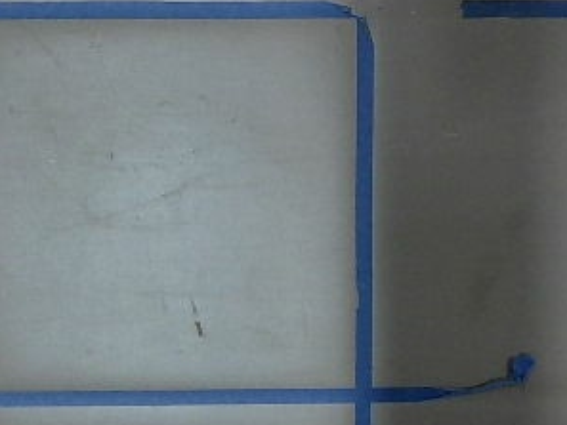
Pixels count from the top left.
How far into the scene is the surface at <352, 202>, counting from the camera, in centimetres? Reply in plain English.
The surface at <352, 202> is at a depth of 53.1 cm.
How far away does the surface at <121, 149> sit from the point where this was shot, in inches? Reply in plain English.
The camera sees the surface at <121, 149> at a depth of 20.8 in.
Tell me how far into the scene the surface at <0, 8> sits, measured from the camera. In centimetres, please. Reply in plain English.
The surface at <0, 8> is at a depth of 51.2 cm.
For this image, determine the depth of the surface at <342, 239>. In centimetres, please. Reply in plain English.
The range from the camera to the surface at <342, 239> is 53.6 cm.
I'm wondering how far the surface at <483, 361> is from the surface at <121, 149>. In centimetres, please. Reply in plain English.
Measured in 3D, the distance from the surface at <121, 149> to the surface at <483, 361> is 25.7 cm.
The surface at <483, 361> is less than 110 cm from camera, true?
Yes.
